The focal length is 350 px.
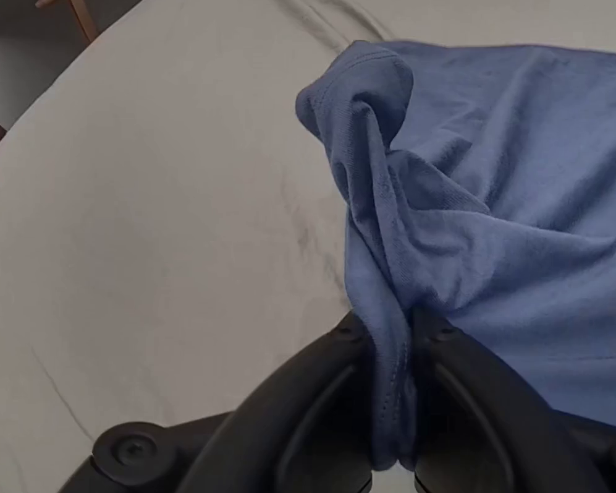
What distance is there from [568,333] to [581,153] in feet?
0.427

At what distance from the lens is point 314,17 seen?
0.386m

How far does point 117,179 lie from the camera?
0.318 meters

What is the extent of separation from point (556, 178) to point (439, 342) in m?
0.167

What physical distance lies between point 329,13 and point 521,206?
36.0 centimetres

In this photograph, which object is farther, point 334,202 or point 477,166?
point 334,202

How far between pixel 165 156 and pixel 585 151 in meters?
0.354

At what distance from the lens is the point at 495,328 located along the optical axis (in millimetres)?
155

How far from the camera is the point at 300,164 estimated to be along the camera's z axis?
0.879 ft

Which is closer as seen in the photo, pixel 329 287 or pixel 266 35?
pixel 329 287

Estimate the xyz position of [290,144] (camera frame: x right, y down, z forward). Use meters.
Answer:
(-0.016, -0.082, 0.281)

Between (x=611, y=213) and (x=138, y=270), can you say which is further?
(x=138, y=270)

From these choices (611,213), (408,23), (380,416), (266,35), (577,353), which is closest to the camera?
(380,416)

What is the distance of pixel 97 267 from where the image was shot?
0.888 feet

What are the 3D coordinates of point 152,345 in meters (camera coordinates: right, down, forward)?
(-0.106, 0.070, 0.226)

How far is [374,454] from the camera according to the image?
0.099 meters

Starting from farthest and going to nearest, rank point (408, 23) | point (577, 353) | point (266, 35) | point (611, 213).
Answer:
1. point (266, 35)
2. point (408, 23)
3. point (611, 213)
4. point (577, 353)

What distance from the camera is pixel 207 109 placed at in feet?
1.102

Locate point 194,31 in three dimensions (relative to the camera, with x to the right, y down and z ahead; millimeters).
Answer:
(-188, -305, 451)

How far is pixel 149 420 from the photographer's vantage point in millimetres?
202

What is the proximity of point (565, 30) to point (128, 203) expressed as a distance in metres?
0.508

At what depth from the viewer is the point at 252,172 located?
0.908 ft

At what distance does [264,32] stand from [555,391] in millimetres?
471
